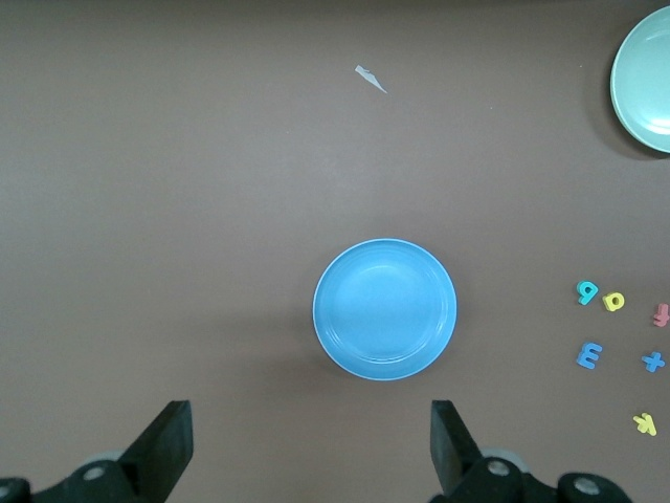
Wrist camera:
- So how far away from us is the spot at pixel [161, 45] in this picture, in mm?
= 547
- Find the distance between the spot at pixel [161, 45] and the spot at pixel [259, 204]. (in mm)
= 252
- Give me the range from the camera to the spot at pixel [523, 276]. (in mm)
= 578
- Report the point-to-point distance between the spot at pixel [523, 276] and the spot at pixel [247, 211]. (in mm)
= 403
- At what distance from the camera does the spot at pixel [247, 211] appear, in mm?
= 565
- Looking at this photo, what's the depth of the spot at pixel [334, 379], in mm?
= 583
